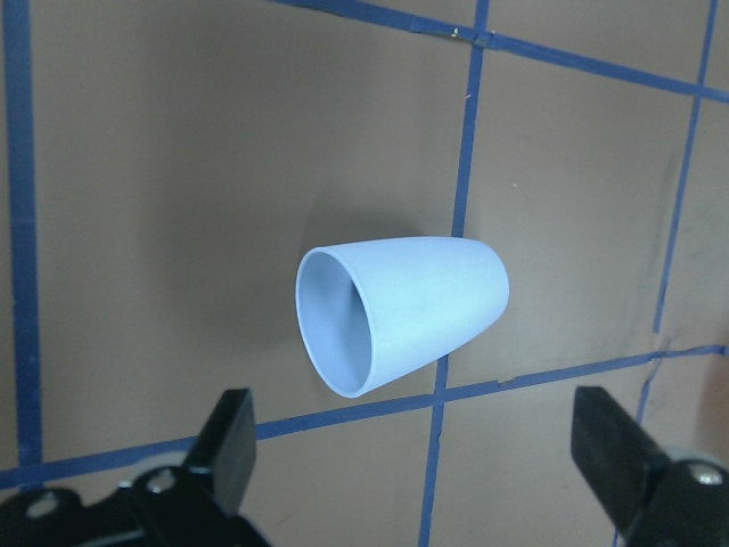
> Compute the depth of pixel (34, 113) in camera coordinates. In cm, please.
22.9 centimetres
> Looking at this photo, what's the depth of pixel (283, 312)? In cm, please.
30.4 centimetres
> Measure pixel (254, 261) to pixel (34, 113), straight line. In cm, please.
11.9 centimetres
